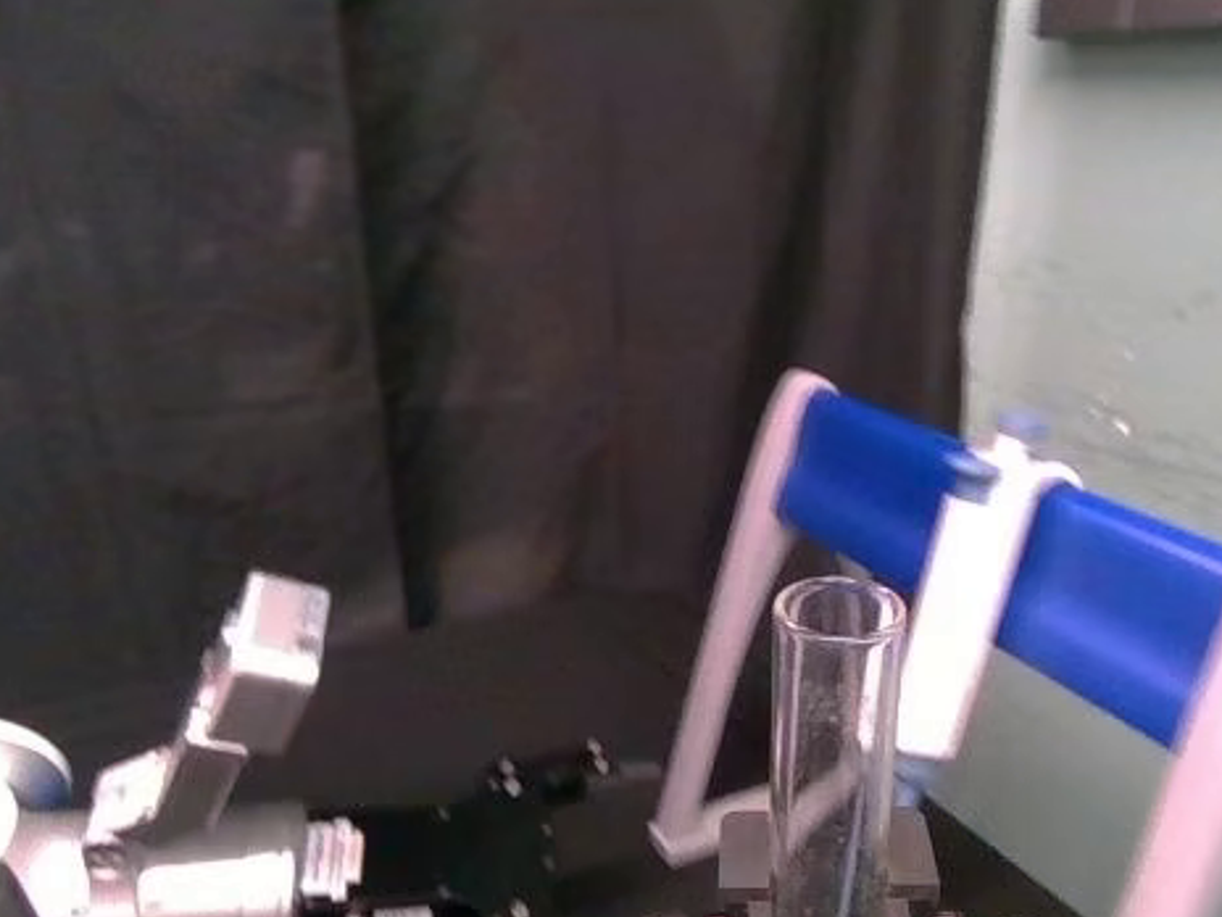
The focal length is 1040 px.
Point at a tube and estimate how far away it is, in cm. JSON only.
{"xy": [838, 747], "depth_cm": 12.8}
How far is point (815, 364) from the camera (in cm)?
88.1
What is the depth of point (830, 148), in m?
0.823
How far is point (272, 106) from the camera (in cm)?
64.9
